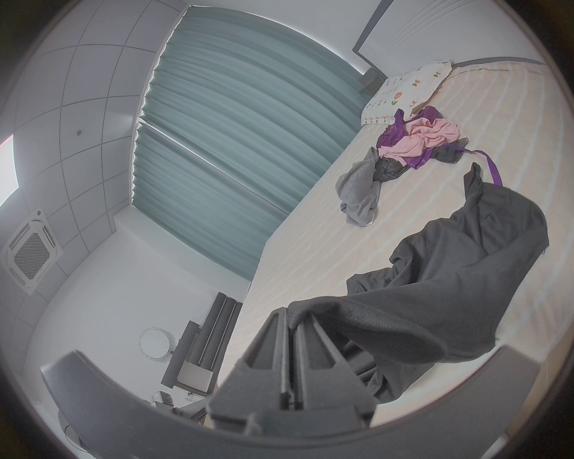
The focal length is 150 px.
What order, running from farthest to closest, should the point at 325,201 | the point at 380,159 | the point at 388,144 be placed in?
the point at 325,201 > the point at 380,159 > the point at 388,144

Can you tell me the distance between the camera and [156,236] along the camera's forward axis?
7.382ft

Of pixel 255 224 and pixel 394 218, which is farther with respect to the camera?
pixel 255 224

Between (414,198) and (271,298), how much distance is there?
2.462 ft

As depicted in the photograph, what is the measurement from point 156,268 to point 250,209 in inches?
80.08

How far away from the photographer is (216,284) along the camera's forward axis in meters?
2.464

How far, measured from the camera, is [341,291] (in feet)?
1.304

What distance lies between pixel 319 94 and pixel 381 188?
1.322m

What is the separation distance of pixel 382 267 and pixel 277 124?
1.579m

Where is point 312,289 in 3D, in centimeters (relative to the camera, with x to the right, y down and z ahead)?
(9.1, 20.9, 51.8)

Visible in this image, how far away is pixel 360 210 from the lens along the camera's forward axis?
17.21 inches

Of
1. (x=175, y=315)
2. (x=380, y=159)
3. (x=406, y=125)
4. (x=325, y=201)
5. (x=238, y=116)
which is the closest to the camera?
(x=406, y=125)

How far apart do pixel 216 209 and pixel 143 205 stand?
162.3cm

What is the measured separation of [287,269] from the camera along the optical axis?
2.665 ft

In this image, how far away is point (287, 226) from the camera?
1.345 m

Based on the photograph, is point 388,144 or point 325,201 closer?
point 388,144

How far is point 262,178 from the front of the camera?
1720mm

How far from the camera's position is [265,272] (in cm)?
114.1

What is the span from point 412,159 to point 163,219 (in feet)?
10.543

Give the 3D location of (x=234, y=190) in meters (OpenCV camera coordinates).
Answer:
(-0.651, -0.487, 1.847)

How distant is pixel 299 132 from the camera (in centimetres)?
139.2

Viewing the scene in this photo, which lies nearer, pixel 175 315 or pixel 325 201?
pixel 325 201

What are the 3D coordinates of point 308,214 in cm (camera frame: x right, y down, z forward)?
(15.1, -10.3, 102.3)
